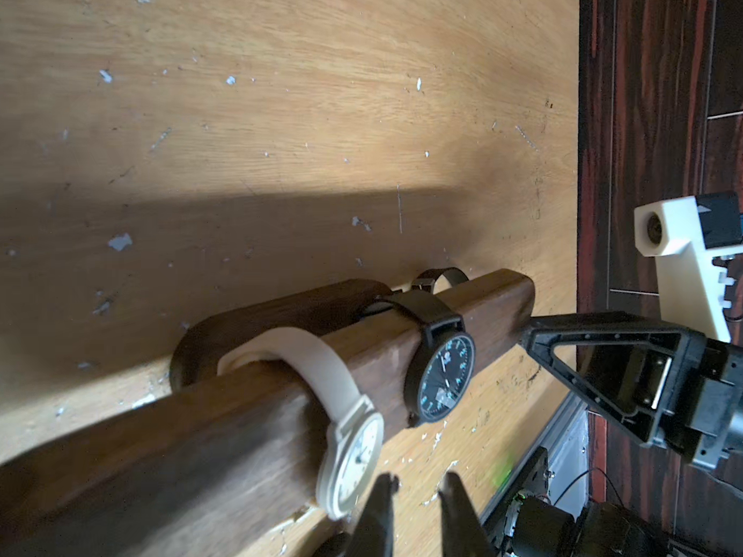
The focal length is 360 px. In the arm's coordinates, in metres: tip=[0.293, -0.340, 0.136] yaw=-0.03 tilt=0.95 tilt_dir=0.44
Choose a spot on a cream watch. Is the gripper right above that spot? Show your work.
Cream watch: at (351, 460)
Where the gripper would land: (342, 453)
Offset right in the picture ≈ 0.004 m
Offset up in the picture ≈ -0.005 m
Picture right, in the arm's axes = (cos(yaw), sin(yaw)) = (cos(-0.03), sin(-0.03)) = (1.000, -0.030)
Picture up, in the arm's axes = (-sin(yaw), cos(yaw)) = (0.030, 1.000)
Move = offset right × picture right + offset up × picture up = 0.004 × (1.000, -0.030) + (-0.005) × (0.030, 1.000) = (0.004, -0.005) m
New position = tip + move = (0.293, -0.340) + (0.004, -0.005) = (0.297, -0.345) m
Distance to move = √(0.004² + (-0.005)²) = 0.006 m
Lined up (within 0.02 m)? 0.006 < 0.02, so yes
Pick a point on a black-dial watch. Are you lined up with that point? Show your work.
Black-dial watch: at (440, 378)
Where the gripper would land: (342, 453)
Offset right in the picture ≈ 0.052 m
Offset up in the picture ≈ 0.009 m
Picture right, in the arm's axes = (cos(yaw), sin(yaw)) = (cos(-0.03), sin(-0.03)) = (1.000, -0.030)
Picture up, in the arm's axes = (-sin(yaw), cos(yaw)) = (0.030, 1.000)
Move = offset right × picture right + offset up × picture up = 0.052 × (1.000, -0.030) + 0.009 × (0.030, 1.000) = (0.052, 0.007) m
New position = tip + move = (0.293, -0.340) + (0.052, 0.007) = (0.345, -0.333) m
Distance to move = √(0.052² + 0.007²) = 0.052 m
Lined up (within 0.02 m)? 0.052 ≥ 0.02, so no
